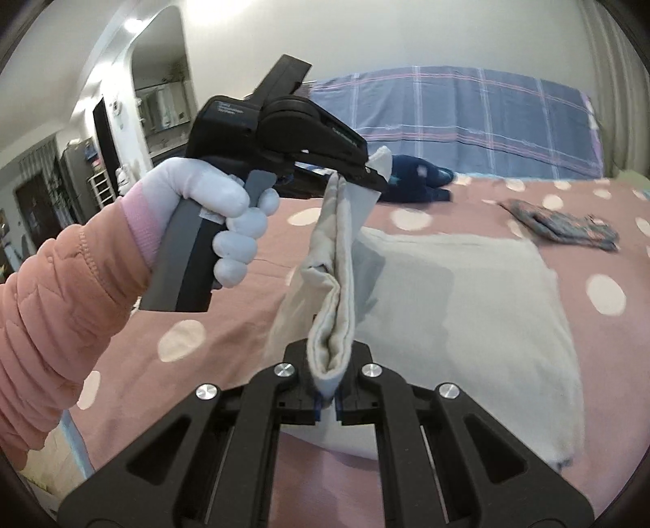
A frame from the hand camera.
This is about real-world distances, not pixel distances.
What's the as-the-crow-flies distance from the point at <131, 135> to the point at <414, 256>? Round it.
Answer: The point at <131, 135> and the point at <414, 256> sit about 131 inches from each other.
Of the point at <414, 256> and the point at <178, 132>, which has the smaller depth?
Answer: Depth-wise, of the point at <414, 256> and the point at <178, 132>, the nearer is the point at <414, 256>.
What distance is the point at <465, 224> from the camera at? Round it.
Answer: The depth of the point at <465, 224> is 14 inches.
